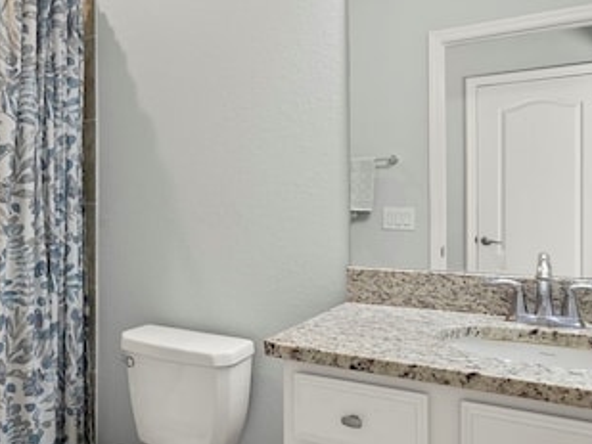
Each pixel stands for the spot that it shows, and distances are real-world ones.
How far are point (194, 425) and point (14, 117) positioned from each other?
114cm

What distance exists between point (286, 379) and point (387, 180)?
682mm

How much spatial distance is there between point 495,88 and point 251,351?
3.35 ft

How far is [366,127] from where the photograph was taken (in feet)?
5.17

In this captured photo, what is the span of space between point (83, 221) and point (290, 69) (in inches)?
38.1

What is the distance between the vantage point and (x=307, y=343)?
1102 mm

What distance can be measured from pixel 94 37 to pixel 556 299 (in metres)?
1.77

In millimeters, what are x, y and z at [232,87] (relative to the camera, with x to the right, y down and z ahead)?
(-217, -449, 1741)

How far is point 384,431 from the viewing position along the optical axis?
104 centimetres

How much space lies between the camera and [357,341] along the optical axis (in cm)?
114

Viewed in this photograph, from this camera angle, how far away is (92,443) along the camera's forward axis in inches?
79.0

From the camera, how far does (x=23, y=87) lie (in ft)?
5.41

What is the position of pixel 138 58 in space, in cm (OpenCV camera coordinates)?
(-59, -61, 189)

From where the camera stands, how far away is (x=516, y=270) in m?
1.46

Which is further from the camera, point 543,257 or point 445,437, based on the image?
point 543,257

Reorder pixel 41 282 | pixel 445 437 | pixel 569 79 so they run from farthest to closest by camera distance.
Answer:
pixel 41 282 > pixel 569 79 > pixel 445 437

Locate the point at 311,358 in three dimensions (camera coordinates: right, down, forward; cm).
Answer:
(2, 27, 107)

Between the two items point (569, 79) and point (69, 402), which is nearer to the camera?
point (569, 79)

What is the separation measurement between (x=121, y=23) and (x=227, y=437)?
4.93 ft

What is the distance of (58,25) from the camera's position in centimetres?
177

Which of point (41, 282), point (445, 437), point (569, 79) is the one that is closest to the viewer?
point (445, 437)

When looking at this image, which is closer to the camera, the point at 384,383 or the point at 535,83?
the point at 384,383

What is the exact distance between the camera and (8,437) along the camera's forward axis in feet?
5.48
